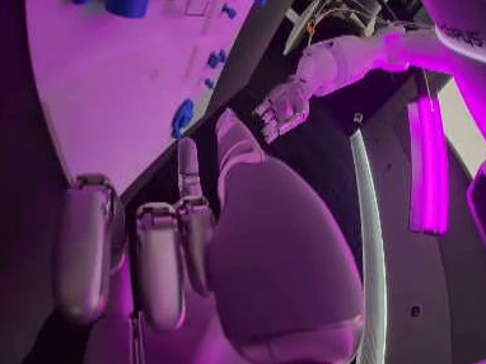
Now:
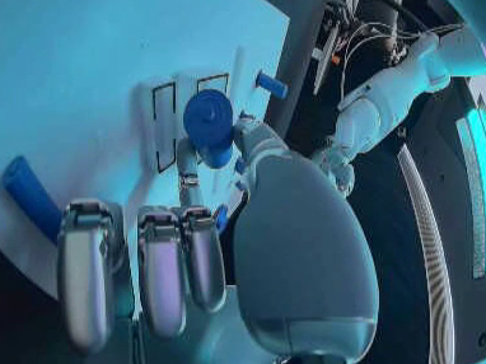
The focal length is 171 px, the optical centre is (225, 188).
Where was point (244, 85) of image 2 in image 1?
out of view
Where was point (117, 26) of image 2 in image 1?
out of view
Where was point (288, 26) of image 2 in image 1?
out of view
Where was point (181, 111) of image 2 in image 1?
out of view
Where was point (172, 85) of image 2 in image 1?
out of view
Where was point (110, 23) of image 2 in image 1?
out of view
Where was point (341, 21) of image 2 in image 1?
out of view
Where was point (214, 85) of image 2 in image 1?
out of view
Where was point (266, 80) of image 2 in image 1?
out of view
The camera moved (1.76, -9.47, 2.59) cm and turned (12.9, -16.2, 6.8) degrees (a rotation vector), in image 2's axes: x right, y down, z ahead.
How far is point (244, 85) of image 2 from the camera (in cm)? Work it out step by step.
In image 1: out of view, so can't triangulate
Depth by eye ~ 20.3 cm
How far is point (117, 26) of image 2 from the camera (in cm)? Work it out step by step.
In image 1: out of view, so can't triangulate
Depth by eye ~ 6.4 cm
